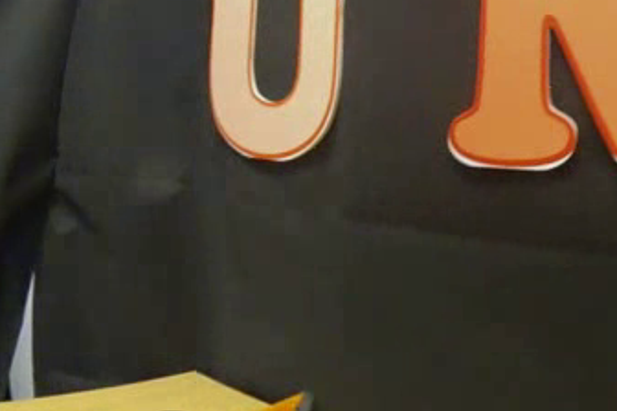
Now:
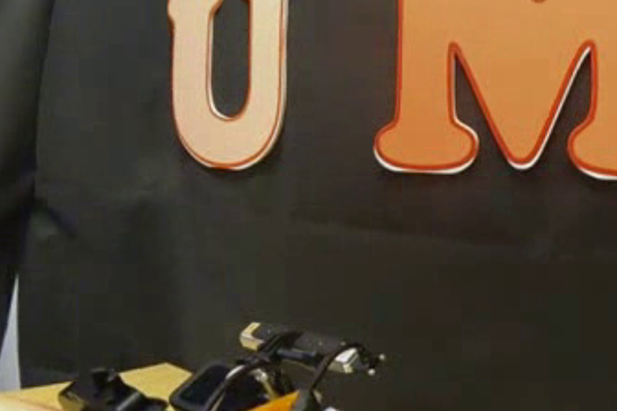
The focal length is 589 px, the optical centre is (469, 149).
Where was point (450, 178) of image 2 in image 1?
[541, 176]
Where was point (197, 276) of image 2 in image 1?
[232, 280]
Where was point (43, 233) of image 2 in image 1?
[62, 229]
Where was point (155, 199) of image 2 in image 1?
[187, 193]
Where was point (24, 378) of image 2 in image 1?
[39, 386]
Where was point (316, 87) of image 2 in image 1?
[377, 67]
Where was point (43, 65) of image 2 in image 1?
[69, 45]
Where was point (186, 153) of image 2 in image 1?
[223, 142]
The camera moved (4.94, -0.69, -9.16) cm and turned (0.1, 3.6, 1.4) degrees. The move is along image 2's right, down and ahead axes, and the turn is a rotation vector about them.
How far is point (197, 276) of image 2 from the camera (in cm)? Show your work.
In image 1: (232, 280)
Lens distortion: too large to triangulate
Depth by eye ≈ 77.7 cm
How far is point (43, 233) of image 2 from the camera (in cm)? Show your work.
In image 1: (62, 229)
Lens distortion: too large to triangulate
Depth by eye ≈ 85.7 cm
